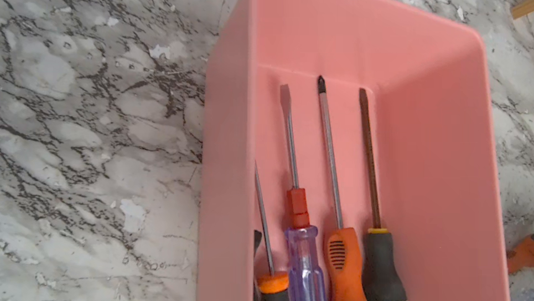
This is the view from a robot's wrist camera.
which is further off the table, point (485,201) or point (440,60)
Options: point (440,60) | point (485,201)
point (485,201)
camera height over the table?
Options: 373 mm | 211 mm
211 mm
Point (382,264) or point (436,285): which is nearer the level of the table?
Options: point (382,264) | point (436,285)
point (382,264)
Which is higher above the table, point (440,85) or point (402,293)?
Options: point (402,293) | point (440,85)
point (440,85)
